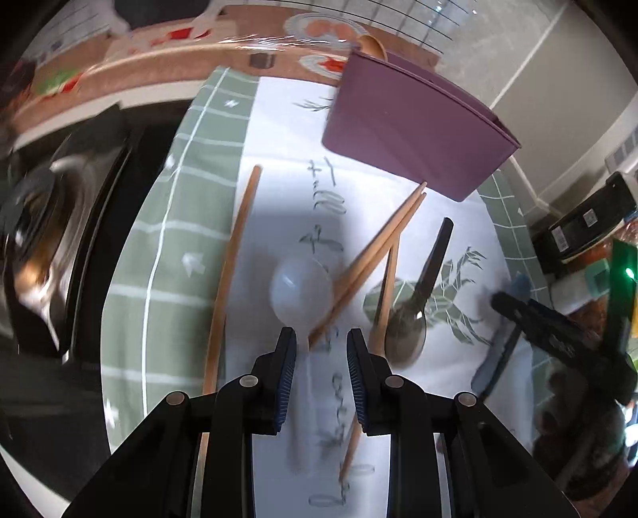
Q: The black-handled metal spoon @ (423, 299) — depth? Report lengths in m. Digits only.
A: 0.181
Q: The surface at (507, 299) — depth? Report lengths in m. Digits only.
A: 0.172
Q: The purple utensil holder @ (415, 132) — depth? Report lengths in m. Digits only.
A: 0.182
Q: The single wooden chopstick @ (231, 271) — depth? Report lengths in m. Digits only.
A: 0.149
